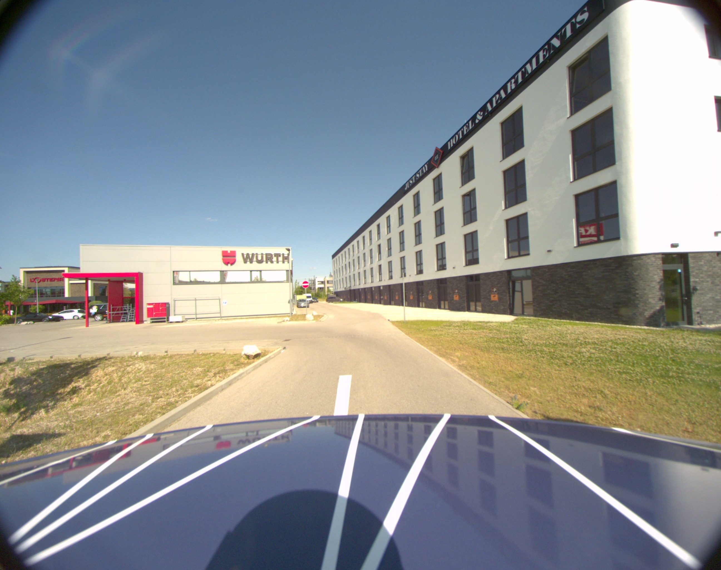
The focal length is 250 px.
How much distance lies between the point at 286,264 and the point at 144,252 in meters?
11.7

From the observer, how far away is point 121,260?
837 inches

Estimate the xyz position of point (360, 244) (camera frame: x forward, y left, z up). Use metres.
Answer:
(51.65, 0.26, 8.85)

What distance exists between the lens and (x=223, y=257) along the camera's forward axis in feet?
76.4

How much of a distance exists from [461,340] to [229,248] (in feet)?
72.6

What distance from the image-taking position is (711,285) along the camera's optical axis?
10013 mm

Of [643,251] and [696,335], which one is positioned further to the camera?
[643,251]

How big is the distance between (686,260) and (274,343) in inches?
673

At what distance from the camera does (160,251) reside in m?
22.0

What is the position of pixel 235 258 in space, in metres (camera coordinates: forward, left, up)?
(23.57, 11.77, 2.74)

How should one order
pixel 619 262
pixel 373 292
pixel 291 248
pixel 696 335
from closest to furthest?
pixel 696 335 < pixel 619 262 < pixel 291 248 < pixel 373 292

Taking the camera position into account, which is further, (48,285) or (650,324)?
(48,285)

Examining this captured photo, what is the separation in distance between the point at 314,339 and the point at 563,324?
11.8 m

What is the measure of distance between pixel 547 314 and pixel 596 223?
16.0 feet

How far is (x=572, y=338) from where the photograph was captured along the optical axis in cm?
837

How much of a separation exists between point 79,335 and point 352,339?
18.8 metres

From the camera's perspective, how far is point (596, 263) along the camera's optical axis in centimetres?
1135

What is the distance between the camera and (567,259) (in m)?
12.5

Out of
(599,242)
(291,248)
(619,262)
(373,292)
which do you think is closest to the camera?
(619,262)

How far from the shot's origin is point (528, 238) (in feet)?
48.3

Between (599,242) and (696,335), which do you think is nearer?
(696,335)

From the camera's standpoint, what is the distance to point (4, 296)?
229 inches

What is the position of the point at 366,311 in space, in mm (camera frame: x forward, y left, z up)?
(26583, -435, -2463)
